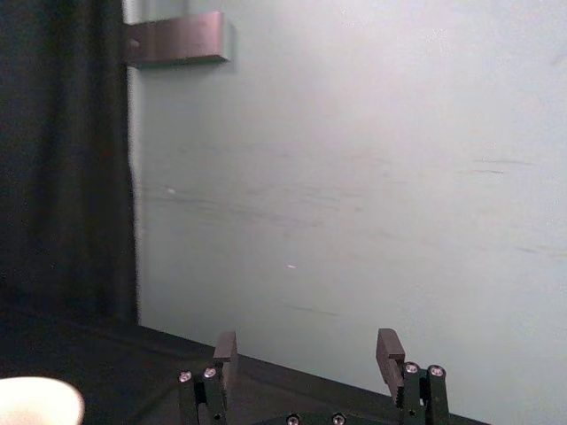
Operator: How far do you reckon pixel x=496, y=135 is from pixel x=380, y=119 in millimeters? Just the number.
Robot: 197
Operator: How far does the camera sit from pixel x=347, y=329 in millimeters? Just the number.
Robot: 726
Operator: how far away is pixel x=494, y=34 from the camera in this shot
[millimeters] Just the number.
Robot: 574
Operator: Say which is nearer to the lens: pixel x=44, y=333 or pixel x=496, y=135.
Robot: pixel x=44, y=333
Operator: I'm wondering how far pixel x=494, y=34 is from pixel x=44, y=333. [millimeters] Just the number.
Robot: 846
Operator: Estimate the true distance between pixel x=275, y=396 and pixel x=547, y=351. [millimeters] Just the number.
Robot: 510
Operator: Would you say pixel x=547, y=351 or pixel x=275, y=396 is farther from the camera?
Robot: pixel x=547, y=351
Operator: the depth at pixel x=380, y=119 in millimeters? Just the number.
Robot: 657
